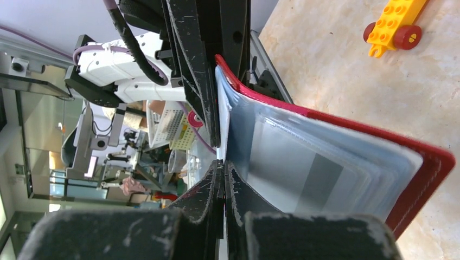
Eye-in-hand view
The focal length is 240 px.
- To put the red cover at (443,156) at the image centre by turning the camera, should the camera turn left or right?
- right
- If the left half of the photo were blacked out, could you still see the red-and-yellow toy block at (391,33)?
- yes
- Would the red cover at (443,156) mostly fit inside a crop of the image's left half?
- no
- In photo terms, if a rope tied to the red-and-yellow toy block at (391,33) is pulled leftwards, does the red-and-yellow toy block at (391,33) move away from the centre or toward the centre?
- toward the centre
